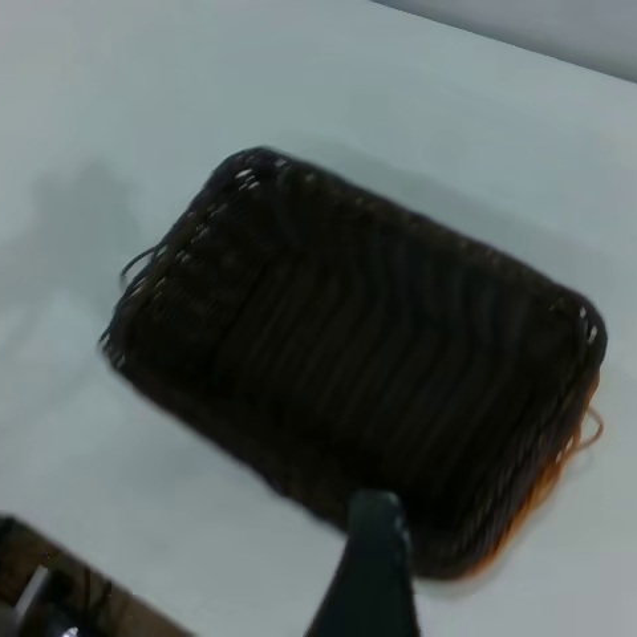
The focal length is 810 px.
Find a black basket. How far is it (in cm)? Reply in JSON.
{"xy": [369, 360], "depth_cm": 64.1}
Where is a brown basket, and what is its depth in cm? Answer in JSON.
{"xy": [555, 470], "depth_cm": 51.3}
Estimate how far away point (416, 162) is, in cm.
73.5
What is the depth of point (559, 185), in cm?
69.4
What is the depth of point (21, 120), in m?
0.865
